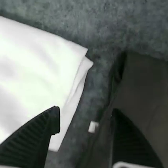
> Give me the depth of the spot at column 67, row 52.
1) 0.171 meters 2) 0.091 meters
1
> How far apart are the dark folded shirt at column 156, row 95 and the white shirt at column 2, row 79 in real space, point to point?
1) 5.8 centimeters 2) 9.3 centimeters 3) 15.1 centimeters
3
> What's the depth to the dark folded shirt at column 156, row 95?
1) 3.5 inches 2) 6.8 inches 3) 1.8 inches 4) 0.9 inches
2
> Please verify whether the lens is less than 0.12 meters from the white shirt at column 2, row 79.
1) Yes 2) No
2
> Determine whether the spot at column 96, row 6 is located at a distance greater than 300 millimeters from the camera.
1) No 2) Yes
1
